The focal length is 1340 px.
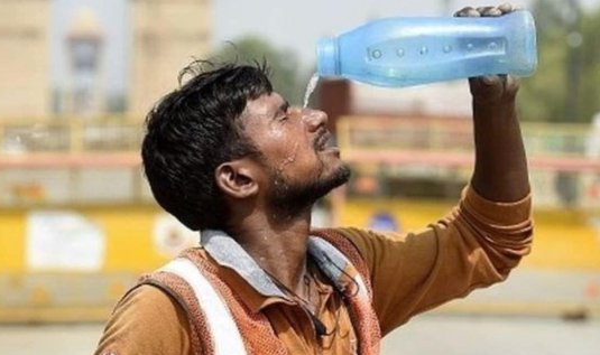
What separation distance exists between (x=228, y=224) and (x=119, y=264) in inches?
336

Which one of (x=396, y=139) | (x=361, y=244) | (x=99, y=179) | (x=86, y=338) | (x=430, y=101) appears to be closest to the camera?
(x=361, y=244)

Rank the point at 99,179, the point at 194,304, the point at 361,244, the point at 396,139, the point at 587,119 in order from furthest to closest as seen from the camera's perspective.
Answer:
1. the point at 587,119
2. the point at 396,139
3. the point at 99,179
4. the point at 361,244
5. the point at 194,304

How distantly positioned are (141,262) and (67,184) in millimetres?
1552

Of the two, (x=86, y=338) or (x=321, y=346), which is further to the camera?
(x=86, y=338)

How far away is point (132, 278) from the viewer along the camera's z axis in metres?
11.6

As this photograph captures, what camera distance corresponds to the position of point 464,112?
2930 centimetres

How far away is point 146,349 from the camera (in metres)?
2.02

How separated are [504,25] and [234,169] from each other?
20.3 inches

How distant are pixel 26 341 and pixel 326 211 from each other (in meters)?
5.55

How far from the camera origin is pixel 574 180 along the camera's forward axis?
17.2 meters

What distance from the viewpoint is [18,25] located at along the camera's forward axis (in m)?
63.2

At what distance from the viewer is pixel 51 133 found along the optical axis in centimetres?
1094

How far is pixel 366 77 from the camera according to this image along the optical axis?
2.36 metres

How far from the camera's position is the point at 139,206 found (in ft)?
35.3

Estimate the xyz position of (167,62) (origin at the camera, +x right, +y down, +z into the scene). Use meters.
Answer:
(-6.38, -5.57, 64.55)

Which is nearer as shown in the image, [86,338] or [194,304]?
[194,304]

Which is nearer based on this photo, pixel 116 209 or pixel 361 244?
pixel 361 244

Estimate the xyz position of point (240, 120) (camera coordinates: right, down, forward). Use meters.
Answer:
(-0.10, -0.09, 2.20)

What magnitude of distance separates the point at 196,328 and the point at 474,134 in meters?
0.67

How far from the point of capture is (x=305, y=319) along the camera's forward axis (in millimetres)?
2180

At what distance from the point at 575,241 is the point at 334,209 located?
2020 millimetres

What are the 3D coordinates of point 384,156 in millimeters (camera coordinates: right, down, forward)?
(683, -173, 10897)
